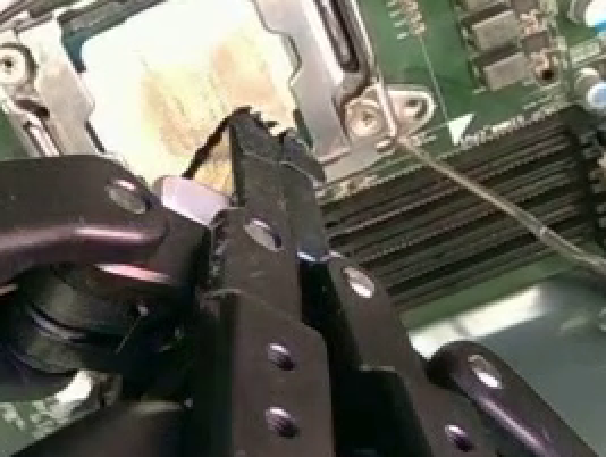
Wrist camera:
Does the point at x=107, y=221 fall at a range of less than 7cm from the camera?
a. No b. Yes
a. No

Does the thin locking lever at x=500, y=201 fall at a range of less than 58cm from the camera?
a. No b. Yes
b. Yes

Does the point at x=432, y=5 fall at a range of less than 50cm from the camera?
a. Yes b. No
a. Yes

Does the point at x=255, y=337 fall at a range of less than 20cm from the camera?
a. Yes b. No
a. Yes

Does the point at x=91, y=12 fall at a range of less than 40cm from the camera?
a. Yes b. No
a. Yes

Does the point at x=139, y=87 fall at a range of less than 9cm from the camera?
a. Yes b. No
b. No

